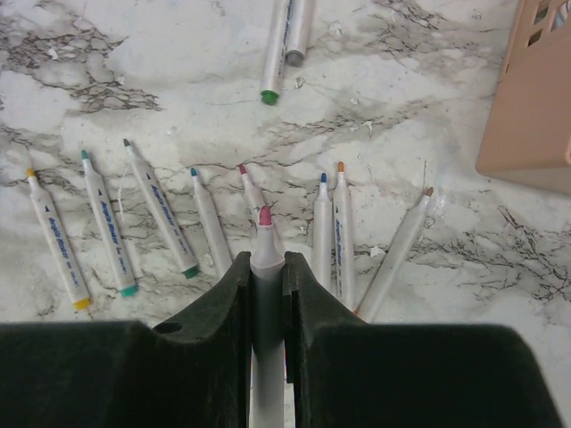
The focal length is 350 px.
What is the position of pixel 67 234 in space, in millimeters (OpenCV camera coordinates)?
(-169, 14, 267)

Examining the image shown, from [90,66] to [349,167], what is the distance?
0.205m

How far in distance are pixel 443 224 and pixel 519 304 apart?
0.267ft

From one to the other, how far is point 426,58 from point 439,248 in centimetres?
13.5

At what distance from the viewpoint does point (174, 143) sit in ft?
0.846

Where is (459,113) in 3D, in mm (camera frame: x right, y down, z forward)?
(122, -72, 247)

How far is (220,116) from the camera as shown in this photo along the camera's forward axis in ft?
0.837

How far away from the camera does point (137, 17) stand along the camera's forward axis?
0.253 metres

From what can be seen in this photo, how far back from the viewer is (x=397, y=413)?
29 mm

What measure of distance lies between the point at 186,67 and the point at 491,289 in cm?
27.4

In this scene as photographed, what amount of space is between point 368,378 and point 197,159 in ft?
0.802

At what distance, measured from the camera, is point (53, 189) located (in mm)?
265

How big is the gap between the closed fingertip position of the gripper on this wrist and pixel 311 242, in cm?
11.1

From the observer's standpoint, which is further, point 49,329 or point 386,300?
point 386,300

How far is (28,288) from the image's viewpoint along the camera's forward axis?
27.1cm

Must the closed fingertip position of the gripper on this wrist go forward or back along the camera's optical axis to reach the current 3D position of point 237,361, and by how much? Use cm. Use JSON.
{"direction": "back", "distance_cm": 6.9}

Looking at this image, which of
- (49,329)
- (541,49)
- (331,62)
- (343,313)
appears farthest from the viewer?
(331,62)

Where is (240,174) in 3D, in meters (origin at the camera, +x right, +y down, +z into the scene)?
(-0.034, -0.030, 0.257)

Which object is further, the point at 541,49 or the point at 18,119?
the point at 18,119

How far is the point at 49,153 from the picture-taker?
0.864 feet

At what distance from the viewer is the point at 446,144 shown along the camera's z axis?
24.8cm

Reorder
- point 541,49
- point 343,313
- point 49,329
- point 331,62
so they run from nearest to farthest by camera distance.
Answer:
point 49,329 → point 343,313 → point 541,49 → point 331,62

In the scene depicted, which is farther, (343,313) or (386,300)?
(386,300)

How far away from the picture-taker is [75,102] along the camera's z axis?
260mm

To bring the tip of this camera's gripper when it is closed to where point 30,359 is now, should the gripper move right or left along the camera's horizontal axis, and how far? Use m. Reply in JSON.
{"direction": "left", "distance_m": 0.017}

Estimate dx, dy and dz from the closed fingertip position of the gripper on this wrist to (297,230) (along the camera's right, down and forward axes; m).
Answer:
(0.014, -0.007, 0.108)

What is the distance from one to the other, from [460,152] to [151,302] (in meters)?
0.254
